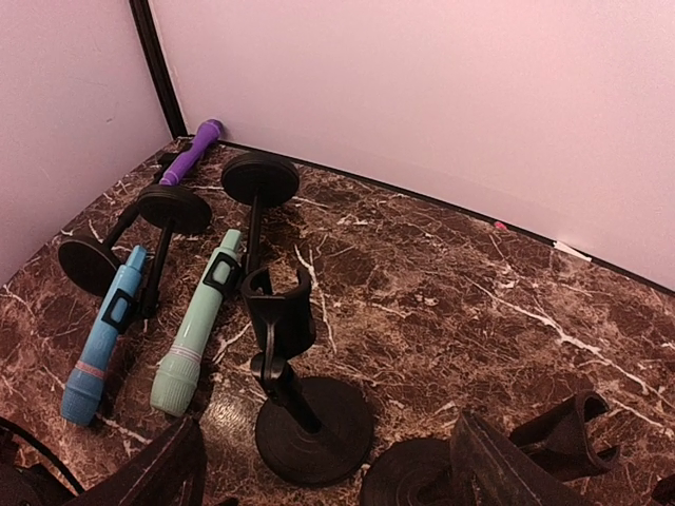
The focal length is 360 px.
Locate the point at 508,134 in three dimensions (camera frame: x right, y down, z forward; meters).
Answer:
(0.239, -0.157, 0.418)

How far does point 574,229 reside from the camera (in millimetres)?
445

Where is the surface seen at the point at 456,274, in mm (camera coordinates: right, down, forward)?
(160, 26, 431)

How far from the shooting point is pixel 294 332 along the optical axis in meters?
0.206

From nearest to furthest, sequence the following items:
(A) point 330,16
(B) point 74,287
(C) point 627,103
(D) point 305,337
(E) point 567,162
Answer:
(D) point 305,337
(C) point 627,103
(E) point 567,162
(A) point 330,16
(B) point 74,287

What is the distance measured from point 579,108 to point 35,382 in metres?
0.783

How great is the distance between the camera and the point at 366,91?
49.5 centimetres

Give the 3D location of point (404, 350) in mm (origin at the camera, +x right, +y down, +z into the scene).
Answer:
(82, 103, 370)

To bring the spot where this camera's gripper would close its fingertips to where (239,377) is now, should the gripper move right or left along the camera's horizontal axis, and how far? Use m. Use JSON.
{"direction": "left", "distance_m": 0.094}

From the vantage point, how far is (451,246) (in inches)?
18.31

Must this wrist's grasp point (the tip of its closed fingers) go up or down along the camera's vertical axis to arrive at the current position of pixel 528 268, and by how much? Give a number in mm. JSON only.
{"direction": "up", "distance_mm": 33}

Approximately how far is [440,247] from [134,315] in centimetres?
40.4

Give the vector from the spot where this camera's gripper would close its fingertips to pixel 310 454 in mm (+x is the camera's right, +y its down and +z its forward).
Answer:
(-15, 127, 194)

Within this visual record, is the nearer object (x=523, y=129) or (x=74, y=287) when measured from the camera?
(x=523, y=129)

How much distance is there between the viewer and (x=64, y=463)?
28.6 cm

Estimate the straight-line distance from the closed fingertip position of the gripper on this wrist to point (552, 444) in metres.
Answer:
0.101

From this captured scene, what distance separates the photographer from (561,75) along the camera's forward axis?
326mm

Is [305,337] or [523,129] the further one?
[523,129]

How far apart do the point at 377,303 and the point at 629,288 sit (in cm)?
36.5

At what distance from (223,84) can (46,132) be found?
36.6 centimetres

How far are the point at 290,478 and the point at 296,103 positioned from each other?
1.791 ft

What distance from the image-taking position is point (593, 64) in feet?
0.964

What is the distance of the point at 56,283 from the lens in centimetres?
48.0

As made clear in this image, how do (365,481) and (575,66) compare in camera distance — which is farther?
(575,66)

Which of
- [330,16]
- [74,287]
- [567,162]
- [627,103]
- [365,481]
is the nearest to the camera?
[365,481]

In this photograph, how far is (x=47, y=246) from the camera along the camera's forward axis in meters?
0.549

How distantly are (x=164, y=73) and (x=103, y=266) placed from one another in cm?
51.6
